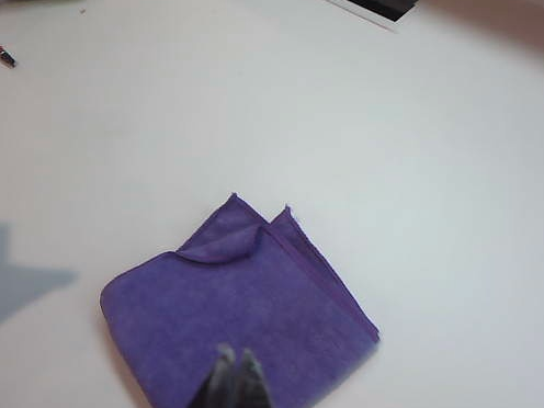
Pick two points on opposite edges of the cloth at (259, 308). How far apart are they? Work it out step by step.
Physical span ≈ 15.9 cm
Edge pixels: (144, 390), (326, 262)
Span in pixels = √((326 - 144)² + (390 - 262)²) = 223 px
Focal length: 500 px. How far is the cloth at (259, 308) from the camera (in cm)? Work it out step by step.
Distance = focal length × physical span / span in pixels = 500 × 15.9 / 223 = 35.7 cm
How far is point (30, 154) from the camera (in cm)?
53.1
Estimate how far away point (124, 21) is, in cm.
65.0
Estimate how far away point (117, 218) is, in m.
0.466
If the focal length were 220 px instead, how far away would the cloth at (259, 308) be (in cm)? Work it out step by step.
Distance = focal length × physical span / span in pixels = 220 × 15.9 / 223 = 15.7 cm
